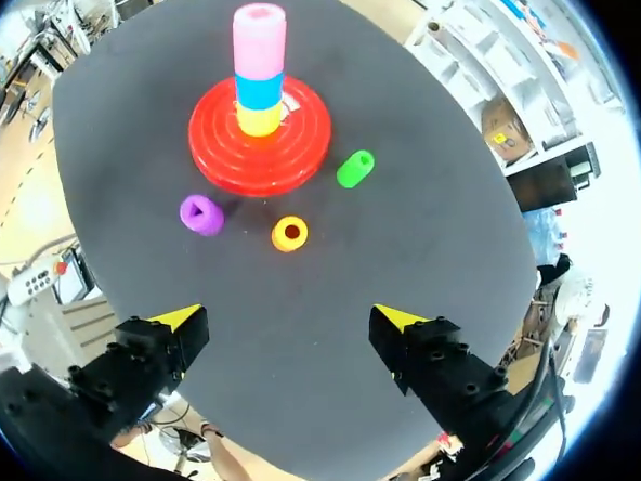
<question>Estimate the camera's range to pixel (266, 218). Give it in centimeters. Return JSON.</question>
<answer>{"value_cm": 24.4}</answer>
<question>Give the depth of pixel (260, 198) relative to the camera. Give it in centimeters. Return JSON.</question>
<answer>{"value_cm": 24.4}</answer>
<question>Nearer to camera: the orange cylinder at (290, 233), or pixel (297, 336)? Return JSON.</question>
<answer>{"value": "orange cylinder at (290, 233)"}</answer>
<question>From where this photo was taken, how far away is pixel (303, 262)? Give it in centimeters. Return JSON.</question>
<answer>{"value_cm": 25.0}</answer>
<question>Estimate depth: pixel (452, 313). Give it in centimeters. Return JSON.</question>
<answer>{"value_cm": 29.6}</answer>
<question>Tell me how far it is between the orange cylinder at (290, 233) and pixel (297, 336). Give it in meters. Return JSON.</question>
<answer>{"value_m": 0.122}</answer>
